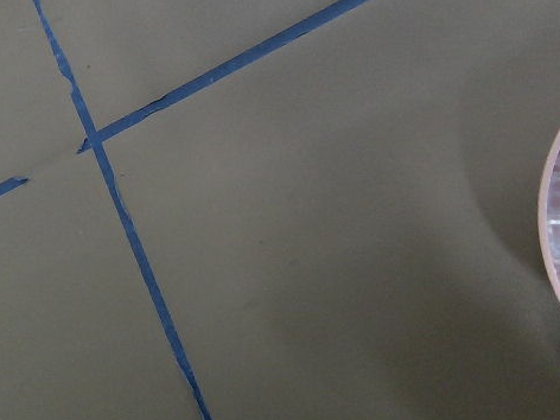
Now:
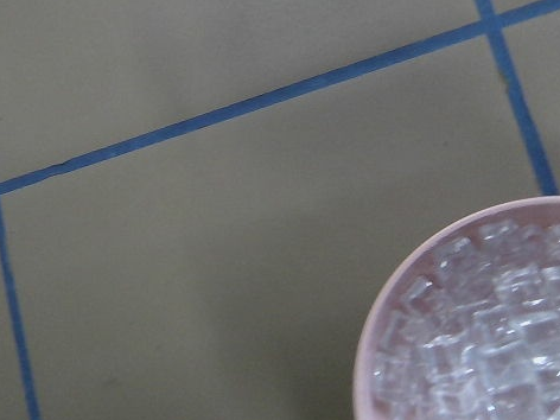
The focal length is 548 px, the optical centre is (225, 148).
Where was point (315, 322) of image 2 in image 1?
[452, 208]
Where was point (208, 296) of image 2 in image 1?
[335, 202]
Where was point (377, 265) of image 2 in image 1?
[511, 139]
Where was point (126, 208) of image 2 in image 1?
[234, 131]
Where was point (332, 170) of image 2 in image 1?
[448, 52]
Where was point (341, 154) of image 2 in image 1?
[454, 34]
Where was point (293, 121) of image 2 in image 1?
[397, 10]
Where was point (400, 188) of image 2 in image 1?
[524, 56]
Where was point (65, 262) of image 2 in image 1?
[181, 195]
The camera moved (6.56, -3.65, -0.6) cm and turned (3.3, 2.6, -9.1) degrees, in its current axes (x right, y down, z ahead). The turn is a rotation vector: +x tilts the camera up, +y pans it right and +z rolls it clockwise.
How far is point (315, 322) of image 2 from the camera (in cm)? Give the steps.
In image 1: (452, 208)
Lens distortion: small
Corrected for the turn = (452, 208) rotated by (-3.3, -2.6, 9.1) degrees = (411, 272)
Shift in x = 411 - 315 = 96 px
Pixels from centre = 411 - 225 = 186 px
Depth = (focal length * move right - pixels from centre * move ahead) / shift = (548 * 6.56 - 186 * (-0.6)) / 96 = (3594.88 - (-111.6)) / 96 = 3706.48 / 96 = 38.6 cm
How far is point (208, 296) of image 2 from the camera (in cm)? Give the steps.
In image 1: (335, 202)
Lens distortion: small
Corrected for the turn = (335, 202) rotated by (-3.3, -2.6, 9.1) degrees = (298, 248)
Shift in x = 298 - 208 = 90 px
Pixels from centre = 298 - 225 = 73 px
Depth = (focal length * move right - pixels from centre * move ahead) / shift = (548 * 6.56 - 73 * (-0.6)) / 90 = (3594.88 - (-43.8)) / 90 = 3638.68 / 90 = 40.4 cm
